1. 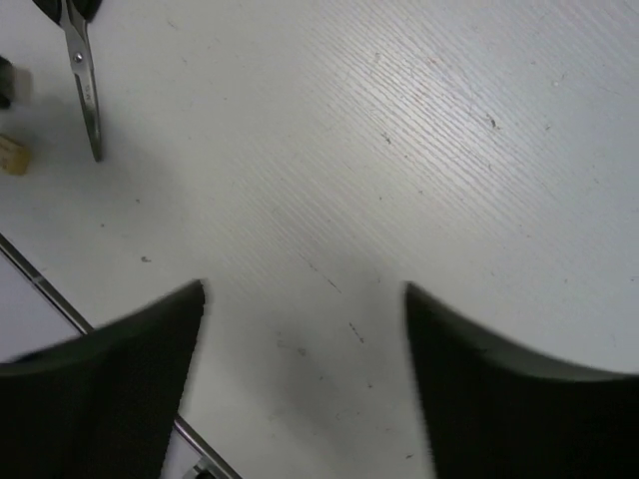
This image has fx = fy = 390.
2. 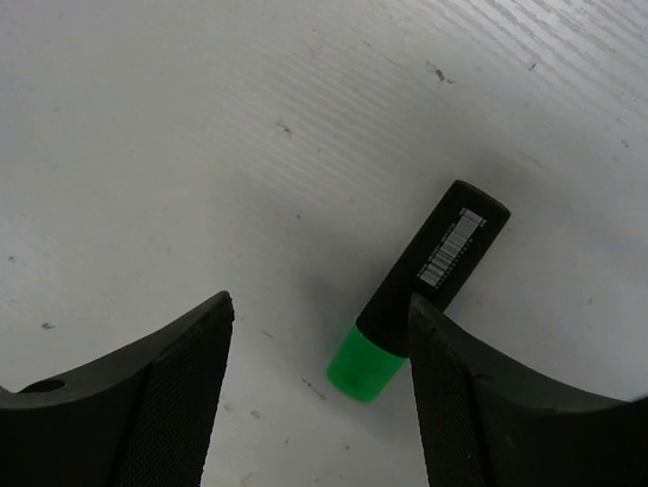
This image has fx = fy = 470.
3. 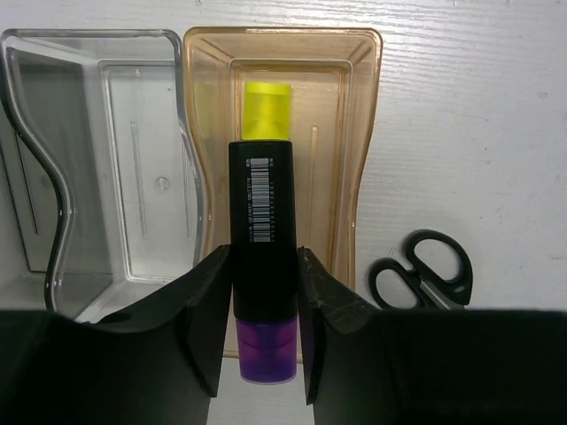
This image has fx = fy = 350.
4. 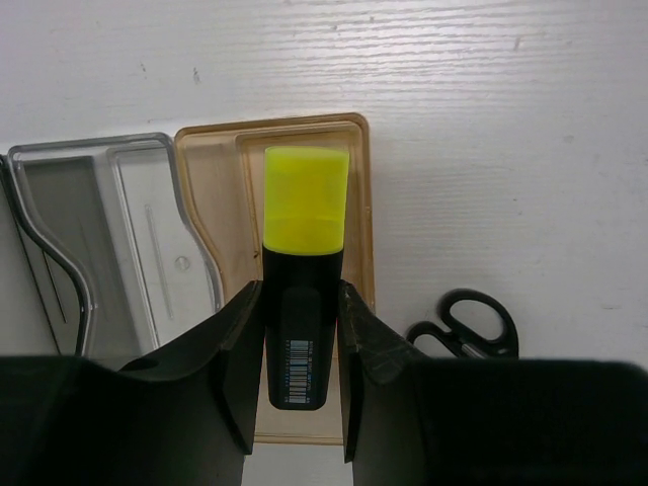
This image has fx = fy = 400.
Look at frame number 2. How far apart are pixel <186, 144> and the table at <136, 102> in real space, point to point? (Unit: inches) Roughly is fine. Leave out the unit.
1
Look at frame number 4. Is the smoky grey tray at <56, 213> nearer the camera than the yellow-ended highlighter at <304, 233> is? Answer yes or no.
No
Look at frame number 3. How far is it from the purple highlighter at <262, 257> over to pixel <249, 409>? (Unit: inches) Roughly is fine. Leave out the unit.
8
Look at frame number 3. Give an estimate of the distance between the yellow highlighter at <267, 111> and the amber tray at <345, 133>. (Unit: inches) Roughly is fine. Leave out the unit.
2
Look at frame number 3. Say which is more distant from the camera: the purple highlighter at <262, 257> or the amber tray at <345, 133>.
amber tray
